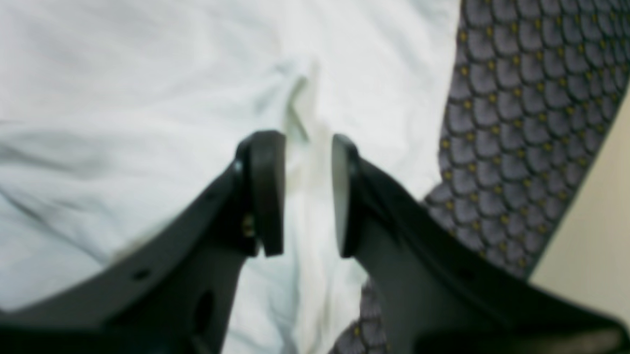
The point at [528, 194] vs the shirt at pixel [123, 87], which is nearer the lens?
the shirt at pixel [123, 87]
What's the camera depth reading for the pale floor at pixel [607, 222]?
34.0cm
camera-to-point at [567, 260] minus camera-to-point at [482, 163]?
6.0cm
How far does the point at [523, 37] lie from the point of view of this shot?
26.0cm
